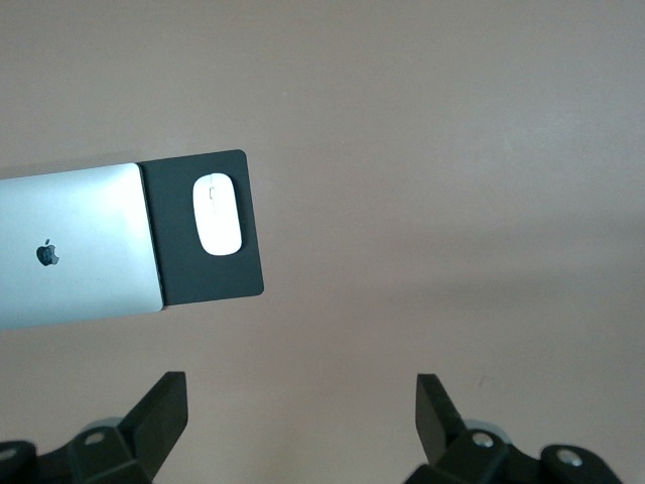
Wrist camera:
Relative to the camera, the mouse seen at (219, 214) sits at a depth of 21.3 inches.
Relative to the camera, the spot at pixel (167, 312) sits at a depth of 22.3 inches.
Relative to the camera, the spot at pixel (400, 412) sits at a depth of 23.1 inches.
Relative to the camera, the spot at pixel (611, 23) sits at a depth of 20.9 inches.
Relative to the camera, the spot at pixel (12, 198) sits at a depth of 21.1 inches.
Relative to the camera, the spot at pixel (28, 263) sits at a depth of 21.6 inches.
